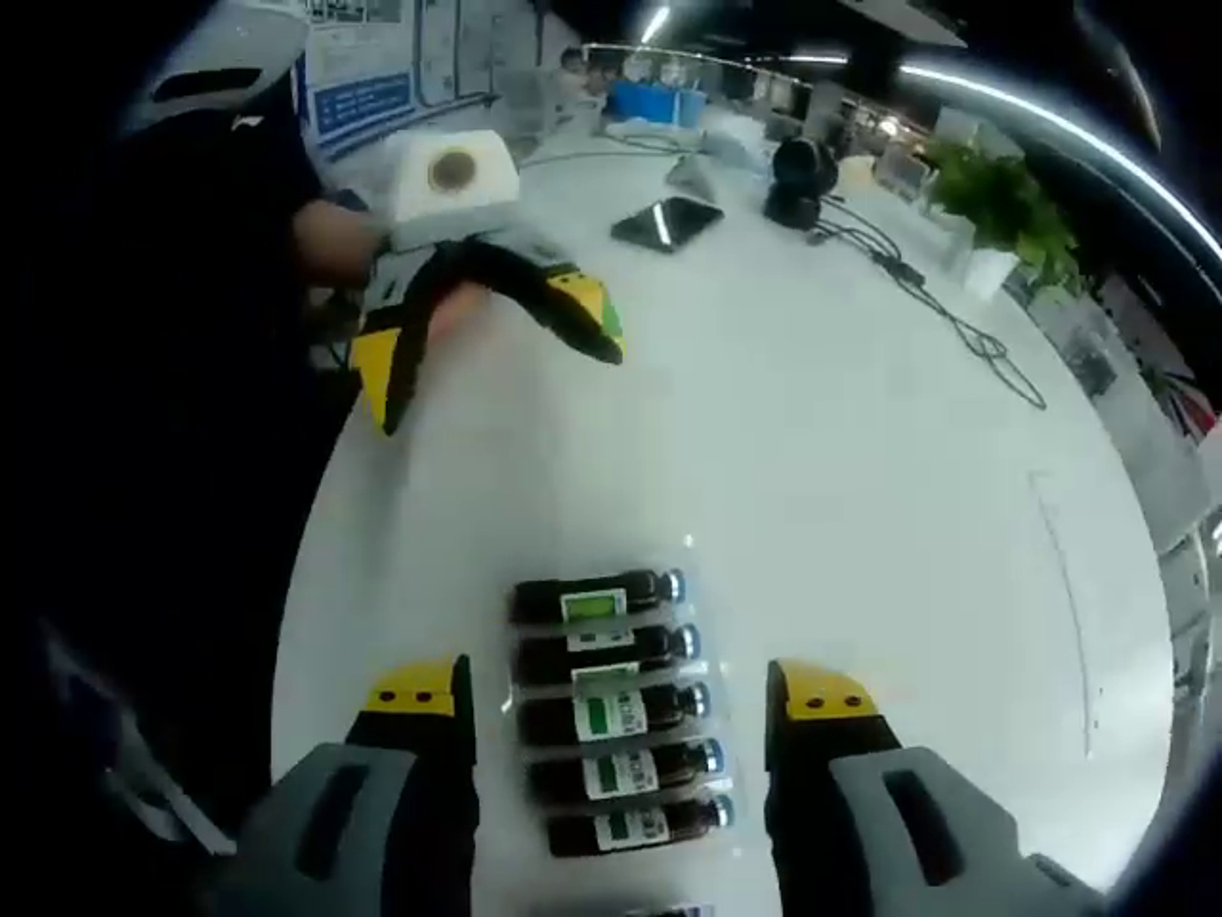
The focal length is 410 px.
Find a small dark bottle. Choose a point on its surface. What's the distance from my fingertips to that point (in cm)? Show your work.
Where the fingertips would meet: pixel (665, 639), depth: about 12.8 cm
Small dark bottle: pixel (638, 591), depth: about 15.7 cm
Ahead = object depth - fingertip depth = 15.7 - 12.8 = 2.9 cm
Right of the fingertips: about -0.9 cm
Down from the fingertips: about -0.9 cm
Total distance = sqrt(ahead^2 + right^2 + down^2) = sqrt(2.9^2 + (-0.9)^2 + (-0.9)^2) = 3.2 cm
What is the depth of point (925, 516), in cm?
21.7
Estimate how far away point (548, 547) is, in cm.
18.1
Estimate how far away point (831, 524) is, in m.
0.206
